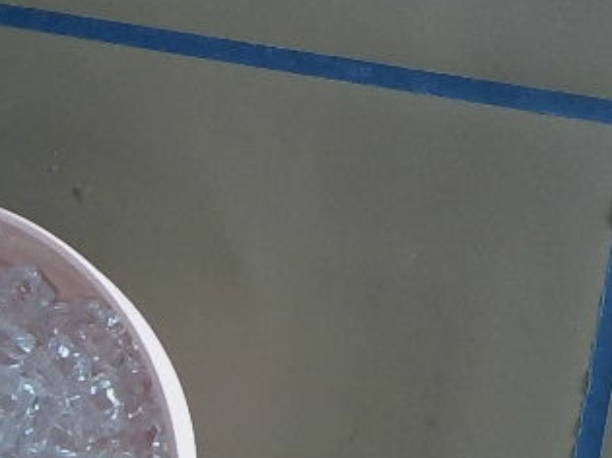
The real-world distance between pixel x=214, y=129 and pixel x=533, y=121 is approximately 13.7 centimetres.
Along the camera's viewing axis, pixel x=595, y=394 is 35.3 centimetres out.
Relative to the camera, pixel x=337, y=392 sits at a depth of 37.2 centimetres.
Pixel x=595, y=394 and pixel x=478, y=233 are 8.0 centimetres apart.
The distance separating pixel x=173, y=299 and pixel x=84, y=425 is roughly 6.8 centimetres.
